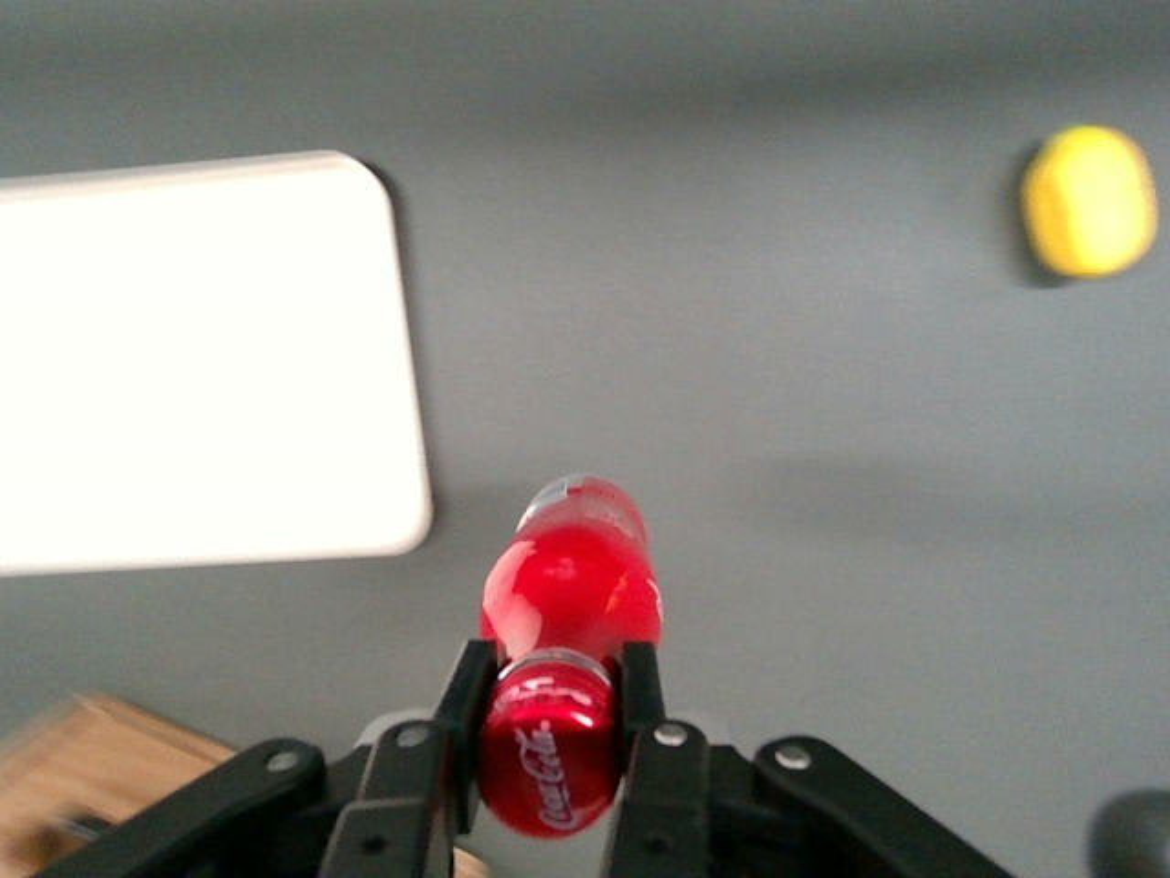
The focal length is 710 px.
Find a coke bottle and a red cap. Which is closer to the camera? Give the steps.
Coke bottle: pixel (571, 593), depth ≈ 16.9 cm
Red cap: pixel (551, 749), depth ≈ 12.1 cm
Comparison: 12.1 < 16.9
Answer: red cap
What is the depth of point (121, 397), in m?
0.489
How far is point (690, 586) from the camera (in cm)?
49.4
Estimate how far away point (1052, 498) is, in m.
0.467
